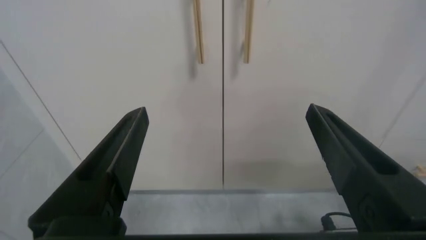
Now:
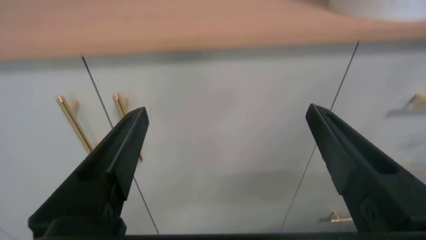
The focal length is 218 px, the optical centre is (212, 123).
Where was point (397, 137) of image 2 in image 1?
out of view
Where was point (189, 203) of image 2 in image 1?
[266, 142]
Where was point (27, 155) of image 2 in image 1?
[129, 57]
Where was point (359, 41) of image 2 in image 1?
out of view
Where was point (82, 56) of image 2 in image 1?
out of view
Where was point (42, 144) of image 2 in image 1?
[148, 42]
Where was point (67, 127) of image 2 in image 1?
[182, 19]
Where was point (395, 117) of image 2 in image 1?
out of view
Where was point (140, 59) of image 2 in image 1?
out of view
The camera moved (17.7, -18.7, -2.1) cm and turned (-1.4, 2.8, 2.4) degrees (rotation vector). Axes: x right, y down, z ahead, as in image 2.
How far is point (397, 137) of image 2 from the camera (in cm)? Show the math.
Same point in image 1: out of view, so can't triangulate
Depth by eye ≈ 48.6 cm
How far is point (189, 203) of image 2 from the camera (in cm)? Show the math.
Same point in image 1: (266, 142)
Lens distortion: small
Corrected for the turn = (266, 142) rotated by (1.4, -2.8, -2.4) degrees = (255, 134)
Shift in y = 134 − 203 = -69 px
Pixels from centre = 134 − 123 = 11 px
Depth = (focal length × move down − pixels from centre × move ahead) ÷ shift = (218 × (-18.7) − 11 × (-2.1)) ÷ (-69) = (-4076.6 − (-23.1)) ÷ (-69) = -4053.5 ÷ (-69) = 58.7 cm
